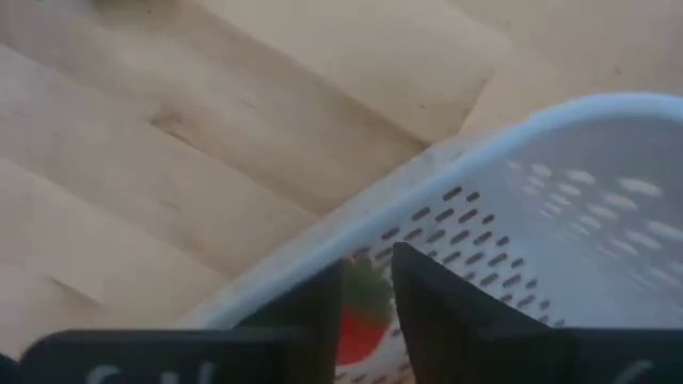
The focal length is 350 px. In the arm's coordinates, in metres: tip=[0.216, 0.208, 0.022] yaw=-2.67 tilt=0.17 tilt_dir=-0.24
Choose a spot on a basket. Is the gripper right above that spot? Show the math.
Basket: pixel (546, 218)
Spot straight below the gripper: (375, 218)
Offset right in the picture ≈ 0.067 m
Offset up in the picture ≈ 0.003 m
Picture right, in the arm's axes = (cos(yaw), sin(yaw)) = (cos(-2.67), sin(-2.67)) = (-0.891, -0.454)
Picture up, in the arm's axes = (-sin(yaw), cos(yaw)) = (0.454, -0.891)
Move = offset right · picture right + offset up · picture up = 0.067 · (-0.891, -0.454) + 0.003 · (0.454, -0.891) = (-0.058, -0.033) m
Target = tip + move = (0.216, 0.208) + (-0.058, -0.033) = (0.158, 0.175) m
Length of the move = √((-0.058)² + (-0.033)²) = 0.067 m
Lined up (within 0.02 m)? 0.067 ≥ 0.02, so no
